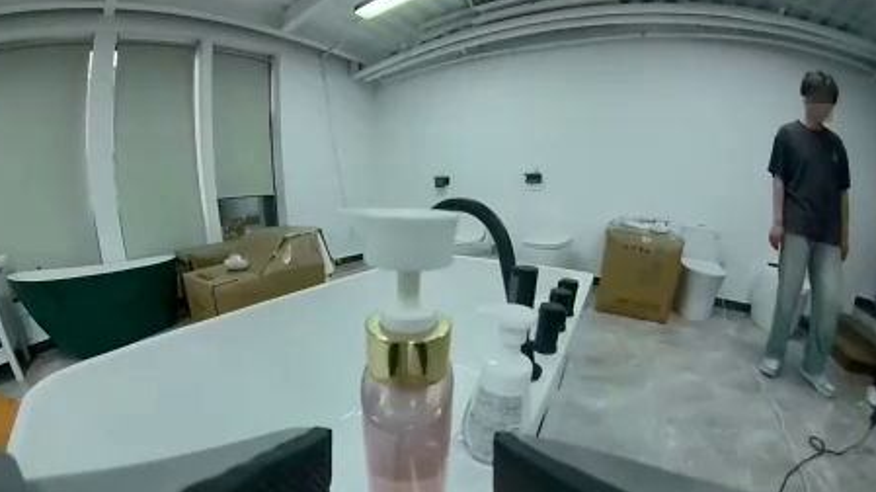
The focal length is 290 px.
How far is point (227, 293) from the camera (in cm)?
144.2
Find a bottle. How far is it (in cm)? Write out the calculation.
Position in the image: (498, 405)
Edges: (481, 380), (529, 389)
Apparent span = sqrt((529 - 481)^2 + (389 - 380)^2) = 49 px
Real span ≈ 4.4 cm
Depth = focal length * real span / apparent span = 290 * 4.4 / 49 = 26.0 cm
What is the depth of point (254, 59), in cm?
257.4
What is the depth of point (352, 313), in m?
1.02
